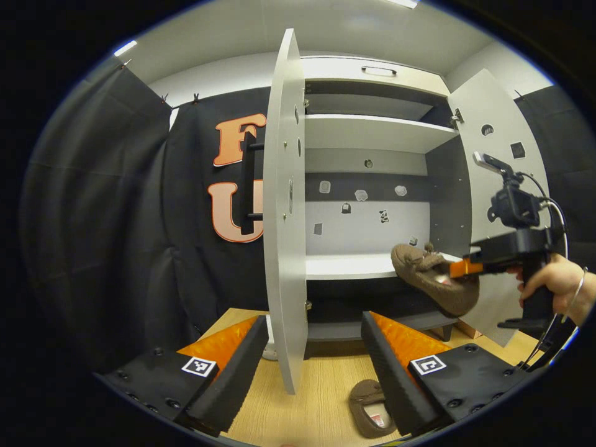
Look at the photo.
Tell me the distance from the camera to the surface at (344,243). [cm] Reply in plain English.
Close to 72.4 centimeters.

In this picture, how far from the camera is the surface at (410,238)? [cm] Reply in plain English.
The surface at (410,238) sits about 70.0 centimeters away.

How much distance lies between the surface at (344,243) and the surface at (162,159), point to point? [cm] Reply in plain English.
roughly 107.3 centimeters

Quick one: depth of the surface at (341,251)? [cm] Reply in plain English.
Estimated at 72.6 centimeters.

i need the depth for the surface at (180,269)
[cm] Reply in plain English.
The depth is 90.0 centimeters.

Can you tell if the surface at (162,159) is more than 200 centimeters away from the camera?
No

